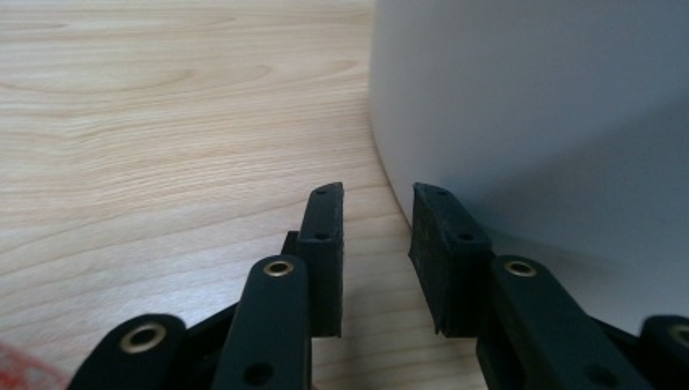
> Please estimate how far the spot at column 511, row 202 lies from the spot at column 267, row 311.
A) 6.5 cm
B) 12.5 cm
C) 23.9 cm
A
> Which one is less deep in the scene, the spot at column 96, row 288 or the spot at column 511, row 202?
A) the spot at column 96, row 288
B) the spot at column 511, row 202
B
> Report the depth value at the spot at column 267, row 311.
A) 6.0 cm
B) 1.6 cm
C) 0.8 cm
D) 3.1 cm
A
> What's the spatial distance between the spot at column 491, row 265 and the spot at column 96, row 288?
A) 6.8 cm
B) 3.5 cm
C) 13.3 cm
D) 1.8 cm
C
> what depth is the spot at column 475, row 264 at
A) 12.1 cm
B) 28.6 cm
C) 7.8 cm
D) 18.6 cm
C
> How far away from the viewer does the spot at column 226, row 239 sit?
A) 15.8 cm
B) 26.2 cm
A
> Determine the distance from the spot at column 541, row 246 to the spot at column 226, row 239.
A) 12.4 cm
B) 7.3 cm
A
